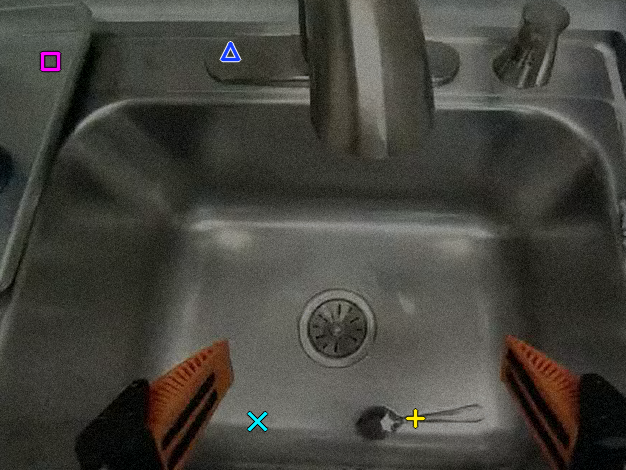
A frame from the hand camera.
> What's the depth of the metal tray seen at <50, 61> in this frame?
0.426 m
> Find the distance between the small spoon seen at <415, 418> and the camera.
0.403 m
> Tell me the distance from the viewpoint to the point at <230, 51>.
0.393 m
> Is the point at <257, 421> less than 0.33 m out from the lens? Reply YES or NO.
NO
